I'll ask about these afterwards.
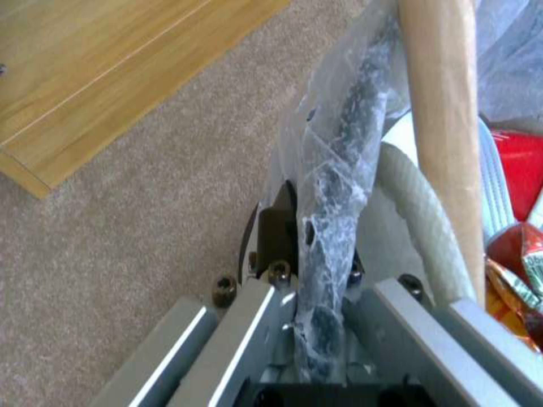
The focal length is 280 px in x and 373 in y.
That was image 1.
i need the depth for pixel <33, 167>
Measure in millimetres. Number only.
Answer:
328
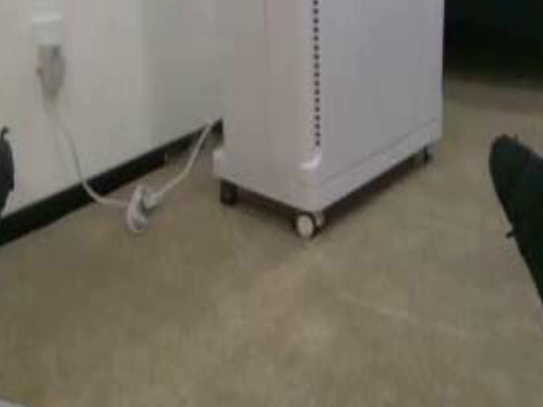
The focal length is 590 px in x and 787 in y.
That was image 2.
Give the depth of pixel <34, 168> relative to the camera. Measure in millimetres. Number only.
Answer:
1380
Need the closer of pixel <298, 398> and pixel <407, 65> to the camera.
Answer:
pixel <298, 398>
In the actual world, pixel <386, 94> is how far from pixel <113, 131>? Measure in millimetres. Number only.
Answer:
711
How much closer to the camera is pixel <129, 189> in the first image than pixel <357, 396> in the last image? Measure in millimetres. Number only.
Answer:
491
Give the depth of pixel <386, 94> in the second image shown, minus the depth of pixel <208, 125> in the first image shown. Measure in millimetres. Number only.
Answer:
939
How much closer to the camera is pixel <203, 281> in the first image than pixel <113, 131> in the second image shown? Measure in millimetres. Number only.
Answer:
1182
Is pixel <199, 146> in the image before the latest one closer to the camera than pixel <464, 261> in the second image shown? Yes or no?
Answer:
yes
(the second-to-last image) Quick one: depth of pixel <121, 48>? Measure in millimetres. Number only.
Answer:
345
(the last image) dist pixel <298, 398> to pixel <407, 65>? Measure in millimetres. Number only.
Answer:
758
